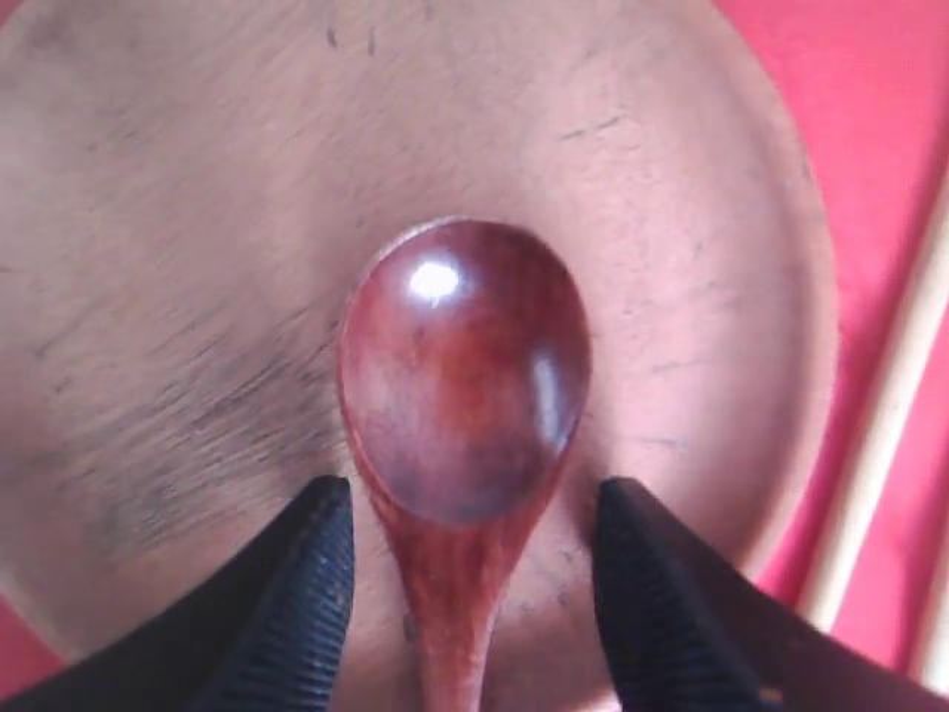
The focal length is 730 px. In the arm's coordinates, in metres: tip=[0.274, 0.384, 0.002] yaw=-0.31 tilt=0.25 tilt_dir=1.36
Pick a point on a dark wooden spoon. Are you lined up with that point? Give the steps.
Dark wooden spoon: pixel (463, 373)
Spot straight below the gripper: (481, 532)
Offset right in the image: about -0.003 m
Offset up in the image: about 0.027 m
Image right, in the arm's axes = (cos(yaw), sin(yaw)) = (cos(-0.31), sin(-0.31)) = (0.952, -0.305)
Image up, in the arm's axes = (-sin(yaw), cos(yaw)) = (0.305, 0.952)
Move = offset right * image right + offset up * image up = -0.003 * (0.952, -0.305) + 0.027 * (0.305, 0.952) = (0.005, 0.027) m
New position = tip + move = (0.274, 0.384) + (0.005, 0.027) = (0.279, 0.411) m
Length of the move = sqrt(0.005^2 + 0.027^2) = 0.027 m
Lined up (within 0.02 m)? 0.027 >= 0.02, so no
